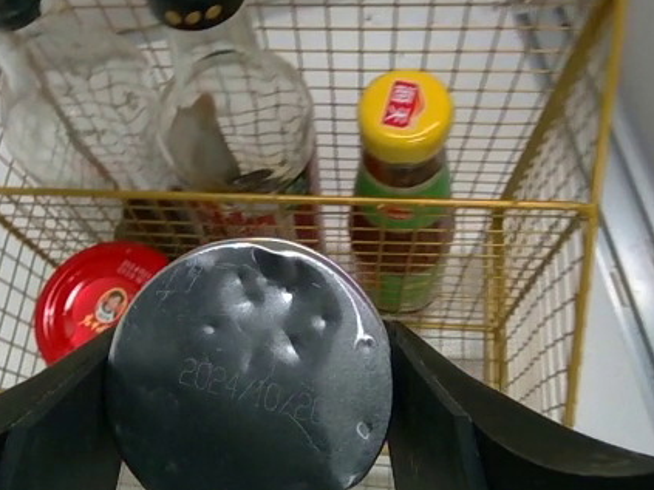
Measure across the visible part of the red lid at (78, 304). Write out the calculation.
Real size ~ 5.9 cm
Edges: (39, 351), (131, 243)
Size in the image = sqrt((131 - 39)**2 + (351 - 243)**2) = 142 px
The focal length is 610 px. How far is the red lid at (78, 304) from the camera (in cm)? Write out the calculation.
Distance from the camera = focal length * real size / size in the image = 610 * 5.9 / 142 = 25.3 cm
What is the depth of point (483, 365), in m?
0.393
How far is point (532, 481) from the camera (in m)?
0.060
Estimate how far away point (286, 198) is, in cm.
23.1
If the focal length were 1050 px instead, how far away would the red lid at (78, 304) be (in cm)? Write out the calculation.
Distance from the camera = focal length * real size / size in the image = 1050 * 5.9 / 142 = 43.6 cm
